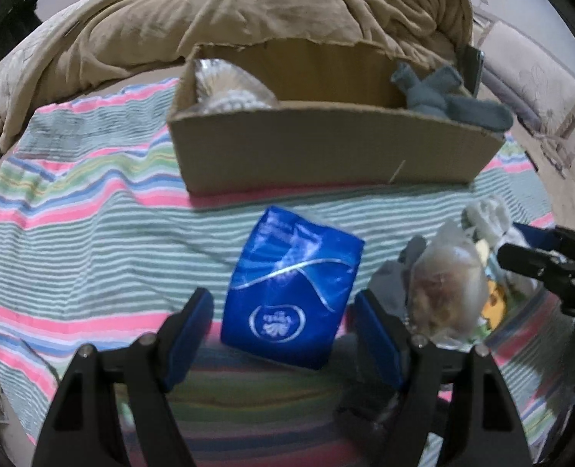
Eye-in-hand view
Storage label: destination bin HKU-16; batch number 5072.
**What is the depth value of the cardboard box at (321, 154)?**
The depth is 12.6 centimetres.

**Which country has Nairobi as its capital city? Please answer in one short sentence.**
Nairobi is the capital city of Kenya.

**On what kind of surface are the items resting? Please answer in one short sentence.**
The items are resting on a rumpled, striped fabric.

**Range to point (319, 269)?**
That's 11.0 centimetres.

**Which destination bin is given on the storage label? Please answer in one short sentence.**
The destination bin given on the label is HKU-16.

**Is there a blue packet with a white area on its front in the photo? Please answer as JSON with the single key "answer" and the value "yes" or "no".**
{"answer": "yes"}

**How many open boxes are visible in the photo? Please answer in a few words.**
One open box.

